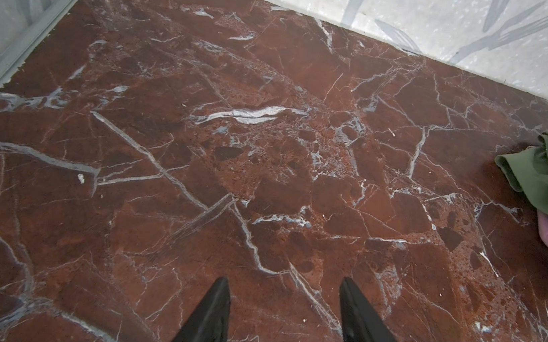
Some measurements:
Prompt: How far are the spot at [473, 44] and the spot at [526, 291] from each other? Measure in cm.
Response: 34.3 cm.

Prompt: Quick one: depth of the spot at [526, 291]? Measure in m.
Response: 0.229 m.

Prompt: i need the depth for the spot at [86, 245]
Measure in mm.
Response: 185 mm.

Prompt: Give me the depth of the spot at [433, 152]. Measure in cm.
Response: 27.5 cm.

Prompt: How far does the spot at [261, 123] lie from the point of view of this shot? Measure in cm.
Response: 24.9 cm.

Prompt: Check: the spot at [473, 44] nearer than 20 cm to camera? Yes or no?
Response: No.

